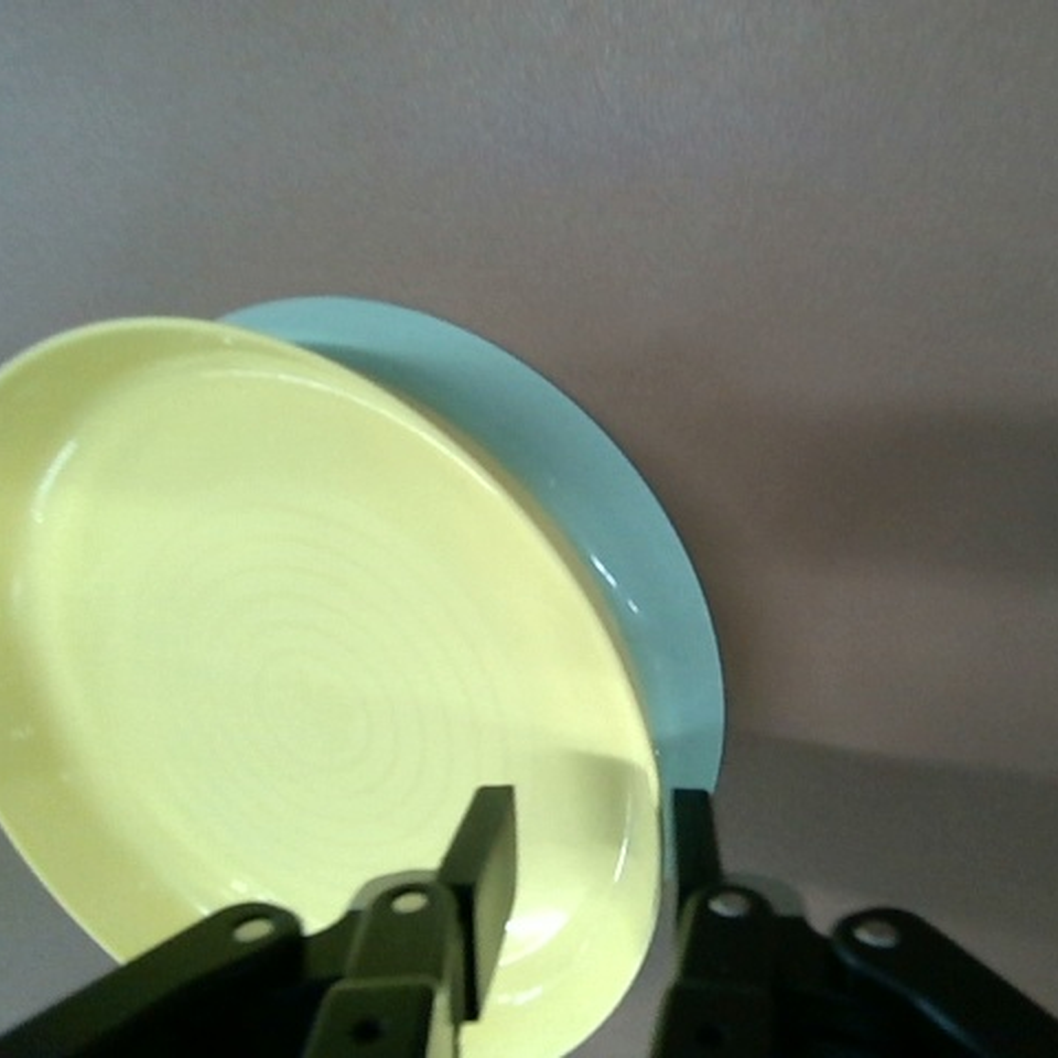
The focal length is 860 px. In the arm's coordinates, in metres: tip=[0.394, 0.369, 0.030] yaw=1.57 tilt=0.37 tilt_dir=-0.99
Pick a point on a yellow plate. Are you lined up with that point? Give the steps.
Yellow plate: at (258, 616)
Spot straight below the gripper: (623, 796)
Error right in the image ~ -0.091 m
Error up in the image ~ 0.029 m
Image right, in the arm's axes = (cos(yaw), sin(yaw)) = (cos(1.57), sin(1.57)) = (0.001, 1.000)
Image up, in the arm's axes = (-sin(yaw), cos(yaw)) = (-1.000, 0.001)
Move = error right * image right + error up * image up = -0.091 * (0.001, 1.000) + 0.029 * (-1.000, 0.001) = (-0.029, -0.091) m
Goal = tip + move = (0.394, 0.369) + (-0.029, -0.091) = (0.365, 0.278) m
Length of the move = sqrt((-0.029)**2 + (-0.091)**2) = 0.096 m
Lined up (within 0.02 m)? 0.096 >= 0.02, so no
